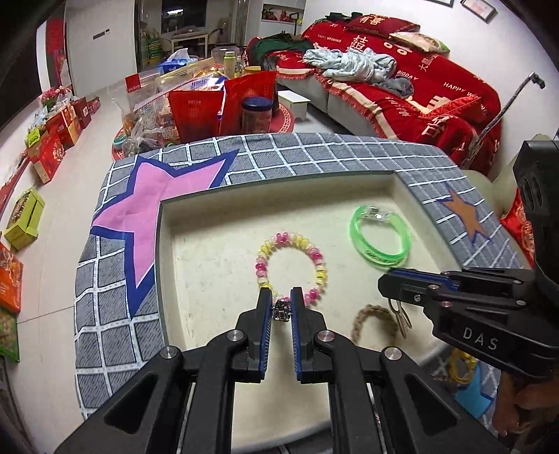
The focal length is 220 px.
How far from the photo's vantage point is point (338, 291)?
184 millimetres

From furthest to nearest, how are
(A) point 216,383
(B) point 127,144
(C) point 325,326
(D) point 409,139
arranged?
1. (D) point 409,139
2. (B) point 127,144
3. (C) point 325,326
4. (A) point 216,383

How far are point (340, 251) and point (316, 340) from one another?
0.463 feet

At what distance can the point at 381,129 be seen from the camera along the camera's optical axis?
0.972 m

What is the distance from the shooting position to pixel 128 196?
0.212m

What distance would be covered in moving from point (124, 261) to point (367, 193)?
0.965 feet

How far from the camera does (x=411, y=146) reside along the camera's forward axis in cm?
40.0

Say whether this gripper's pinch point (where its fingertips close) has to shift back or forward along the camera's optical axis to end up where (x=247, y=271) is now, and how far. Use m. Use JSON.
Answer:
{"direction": "forward", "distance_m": 0.055}

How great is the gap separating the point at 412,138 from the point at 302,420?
3.595 ft

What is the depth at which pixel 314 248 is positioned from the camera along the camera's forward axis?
0.202 meters

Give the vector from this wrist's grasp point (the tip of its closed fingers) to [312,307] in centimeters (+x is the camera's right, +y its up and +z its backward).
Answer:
(2.6, -2.3, -4.2)

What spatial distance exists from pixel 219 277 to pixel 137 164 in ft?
0.734

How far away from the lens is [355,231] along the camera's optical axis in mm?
214

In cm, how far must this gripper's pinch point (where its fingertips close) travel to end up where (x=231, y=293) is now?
6.0

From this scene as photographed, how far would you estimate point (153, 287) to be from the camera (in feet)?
0.538

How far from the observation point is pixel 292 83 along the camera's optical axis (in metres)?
1.549

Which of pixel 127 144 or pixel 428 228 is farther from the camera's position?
pixel 127 144

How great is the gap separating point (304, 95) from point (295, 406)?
1919 mm

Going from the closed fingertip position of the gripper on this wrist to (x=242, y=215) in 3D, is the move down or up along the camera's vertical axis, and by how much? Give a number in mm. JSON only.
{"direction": "up", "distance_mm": 58}

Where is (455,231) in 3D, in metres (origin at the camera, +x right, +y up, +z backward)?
(0.277, 0.013, -0.264)

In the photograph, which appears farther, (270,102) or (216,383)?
(270,102)

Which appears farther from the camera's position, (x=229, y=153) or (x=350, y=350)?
(x=229, y=153)

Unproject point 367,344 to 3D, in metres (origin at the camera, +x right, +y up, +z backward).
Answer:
(0.072, -0.089, -0.158)

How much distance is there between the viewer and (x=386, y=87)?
1077 millimetres

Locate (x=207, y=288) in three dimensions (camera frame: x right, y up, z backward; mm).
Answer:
(-63, -42, -172)

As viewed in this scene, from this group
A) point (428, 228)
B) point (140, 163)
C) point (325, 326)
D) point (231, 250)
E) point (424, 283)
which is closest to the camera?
point (325, 326)

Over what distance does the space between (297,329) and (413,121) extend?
1153 mm
